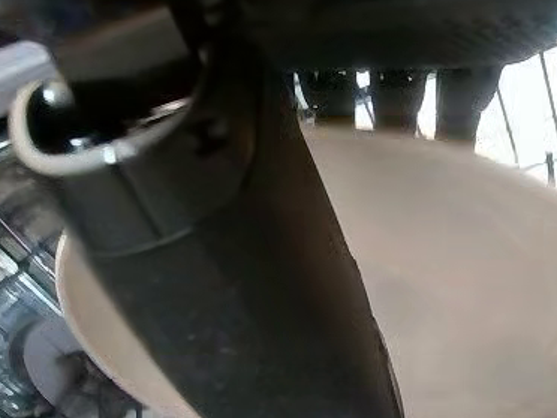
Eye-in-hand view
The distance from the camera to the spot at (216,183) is six centimetres.
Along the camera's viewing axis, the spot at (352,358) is eight centimetres out.
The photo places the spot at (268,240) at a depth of six centimetres.
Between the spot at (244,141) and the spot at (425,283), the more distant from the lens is the spot at (425,283).
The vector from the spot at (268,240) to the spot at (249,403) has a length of three centimetres.
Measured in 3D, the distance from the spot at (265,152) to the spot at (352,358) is four centimetres.
